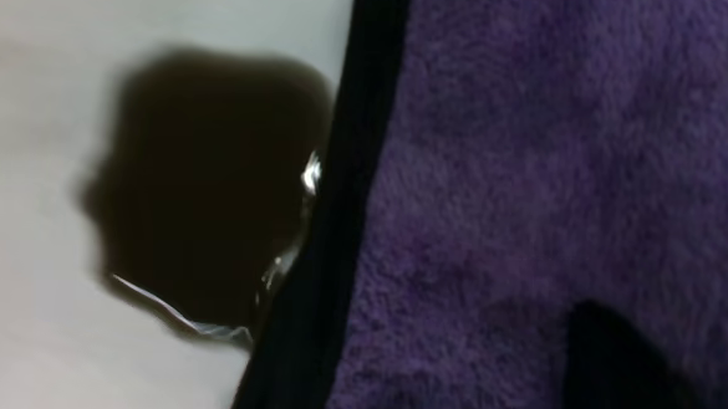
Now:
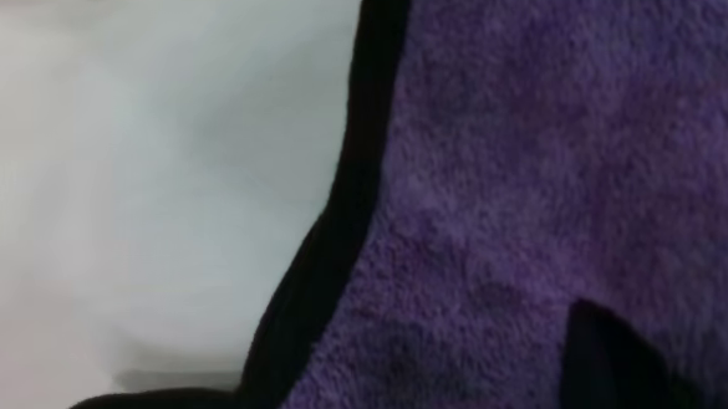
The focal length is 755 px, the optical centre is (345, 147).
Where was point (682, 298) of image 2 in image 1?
moved
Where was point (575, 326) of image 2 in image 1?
on the gripper
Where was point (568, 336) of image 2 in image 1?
on the gripper
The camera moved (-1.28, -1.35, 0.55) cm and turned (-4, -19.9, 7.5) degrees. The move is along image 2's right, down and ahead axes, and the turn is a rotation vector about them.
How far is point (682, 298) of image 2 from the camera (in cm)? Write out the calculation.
Same point in image 1: it moved, so can't triangulate
Estimated depth ≈ 12.2 cm
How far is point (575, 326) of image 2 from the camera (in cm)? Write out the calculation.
Same point in image 1: it moves with the camera, so can't triangulate
Estimated depth ≈ 11.9 cm
